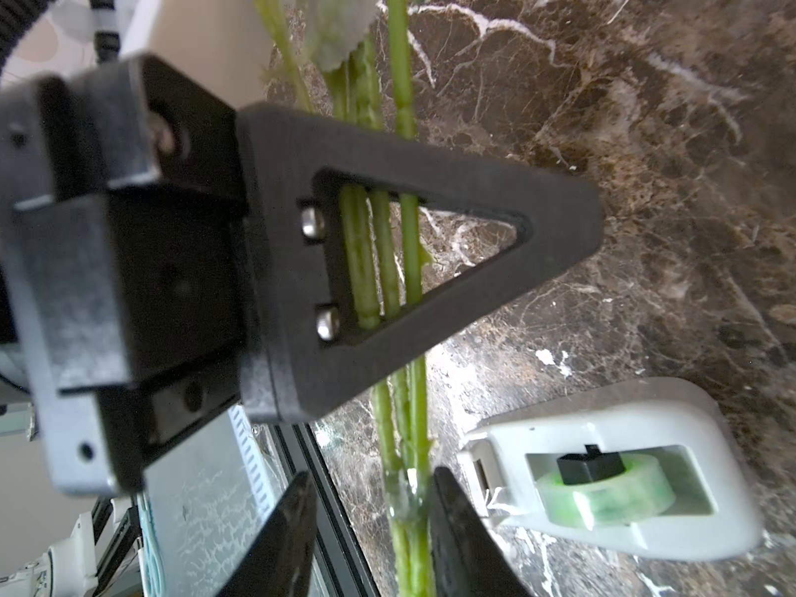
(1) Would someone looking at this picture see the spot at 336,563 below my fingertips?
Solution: yes
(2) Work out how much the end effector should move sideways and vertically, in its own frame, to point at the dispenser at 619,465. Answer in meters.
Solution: right: 0.101 metres; down: 0.031 metres
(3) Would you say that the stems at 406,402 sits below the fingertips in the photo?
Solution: no
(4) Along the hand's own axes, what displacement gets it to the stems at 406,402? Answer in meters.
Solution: right: 0.009 metres; up: 0.022 metres; forward: 0.008 metres
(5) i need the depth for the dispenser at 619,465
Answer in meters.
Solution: approx. 0.137 metres
